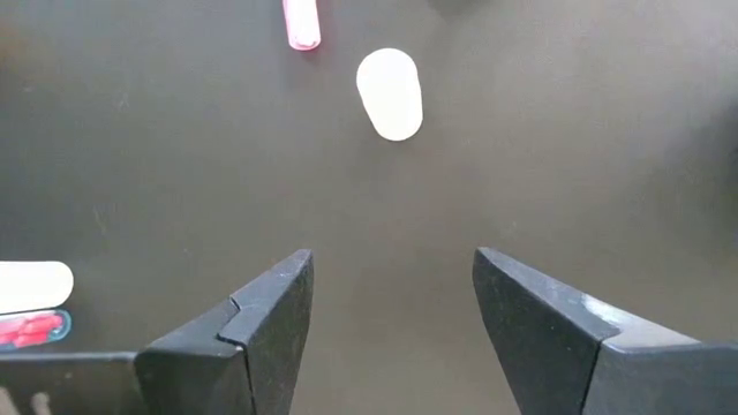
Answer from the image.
The pink bottle near <301, 24> — how much sideways and how much up or down to line up in centimetres? Format: JSON Use signs: + is right and down. -> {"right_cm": -5.7, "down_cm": -8.4}
Quick sanity check: is the white bottle near <391, 92> closer than 24 centimetres to the end effector tips? Format: JSON -> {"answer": true}
what is distance of the pink bottle near <301, 24> to the camera
(in centimetres) Format: JSON -> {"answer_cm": 25.7}
